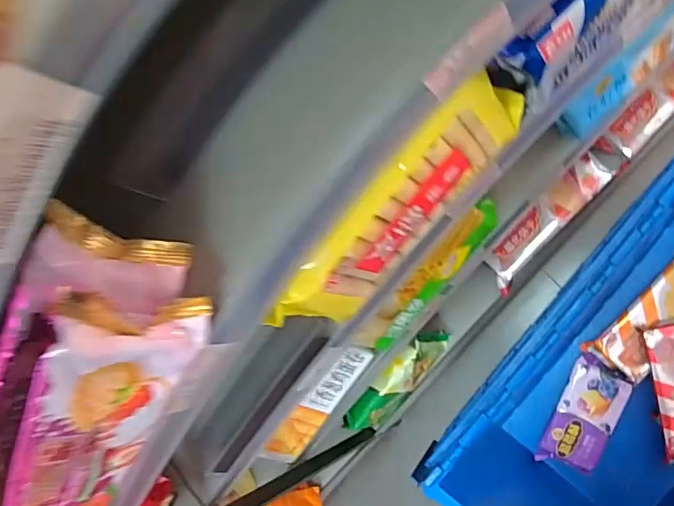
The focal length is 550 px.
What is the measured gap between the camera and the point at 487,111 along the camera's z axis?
0.349 m

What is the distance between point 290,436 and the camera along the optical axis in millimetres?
636

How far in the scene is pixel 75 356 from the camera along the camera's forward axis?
22.3 cm

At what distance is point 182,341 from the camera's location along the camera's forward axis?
27.4 centimetres

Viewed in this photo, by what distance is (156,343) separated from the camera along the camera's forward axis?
263mm

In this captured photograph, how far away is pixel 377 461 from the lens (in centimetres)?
98.2

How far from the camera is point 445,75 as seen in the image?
0.818 feet

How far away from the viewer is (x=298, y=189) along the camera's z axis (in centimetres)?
26.3

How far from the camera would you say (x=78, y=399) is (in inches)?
9.28
